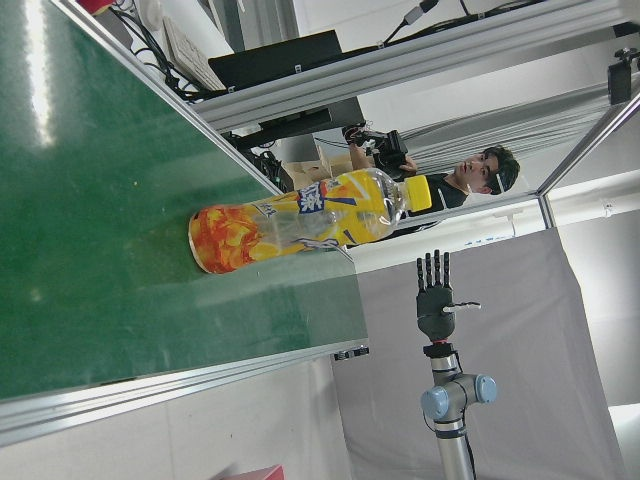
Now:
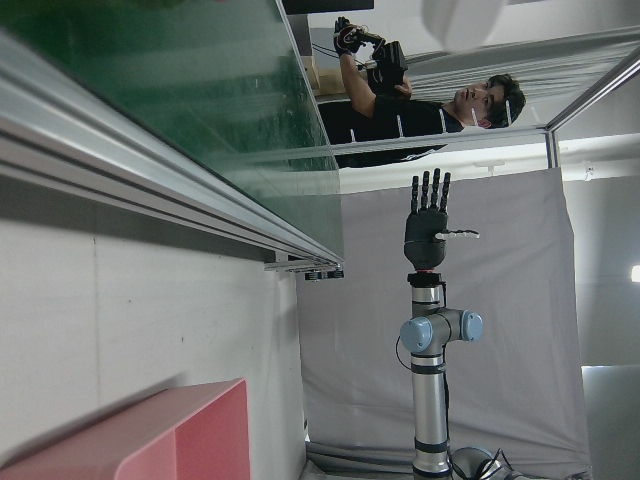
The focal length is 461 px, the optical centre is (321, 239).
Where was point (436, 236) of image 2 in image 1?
[444, 310]
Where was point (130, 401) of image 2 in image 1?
out of view
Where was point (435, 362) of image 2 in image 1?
[455, 426]
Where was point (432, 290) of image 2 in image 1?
[448, 358]
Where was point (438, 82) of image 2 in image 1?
[441, 150]
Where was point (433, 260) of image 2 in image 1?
[445, 331]
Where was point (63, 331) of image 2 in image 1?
[150, 448]
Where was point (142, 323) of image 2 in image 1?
[200, 430]
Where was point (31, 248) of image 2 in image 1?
hidden
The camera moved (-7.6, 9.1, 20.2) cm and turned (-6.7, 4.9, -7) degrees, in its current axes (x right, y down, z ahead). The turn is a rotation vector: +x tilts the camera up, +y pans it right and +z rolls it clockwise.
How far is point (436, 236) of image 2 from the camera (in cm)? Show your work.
In image 1: (444, 310)
Lens distortion: small
With the camera's turn undone = (444, 310) rotated by (6.7, -4.9, 7) degrees = (395, 266)
Disparity in x = 395 − 436 = -41 px
Pixels from centre = 395 − 321 = 74 px
Depth = (focal length × move right − pixels from centre × move ahead) ÷ disparity = (461 × (-7.6) − 74 × 20.2) ÷ (-41) = (-3503.6 − 1494.8) ÷ (-41) = -4998.4 ÷ (-41) = 121.9 cm
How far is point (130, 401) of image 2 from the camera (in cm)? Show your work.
In image 1: out of view, so can't triangulate
Depth ≈ 52.6 cm
